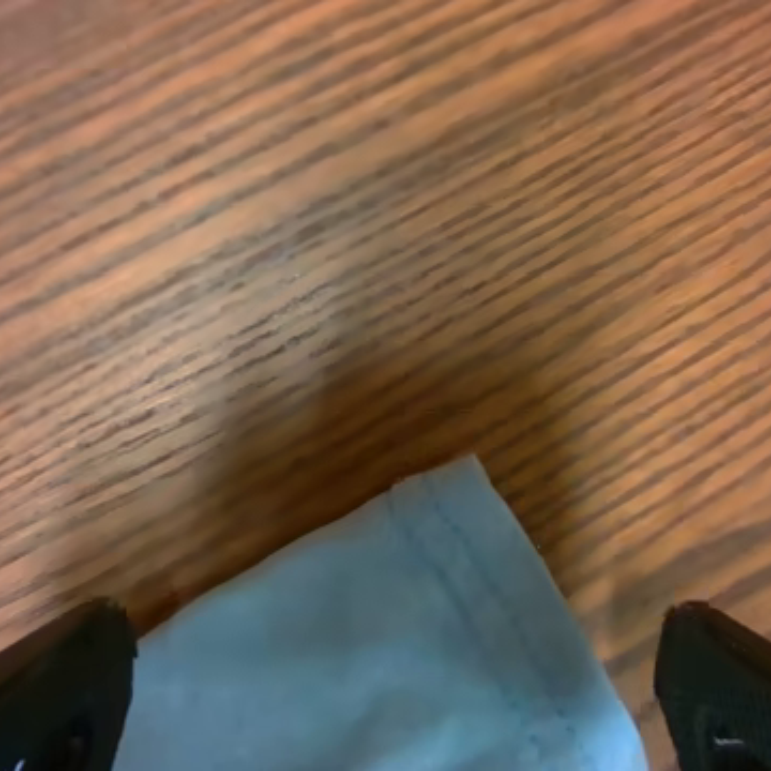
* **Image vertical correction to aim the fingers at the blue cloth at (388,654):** down
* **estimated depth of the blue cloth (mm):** 115
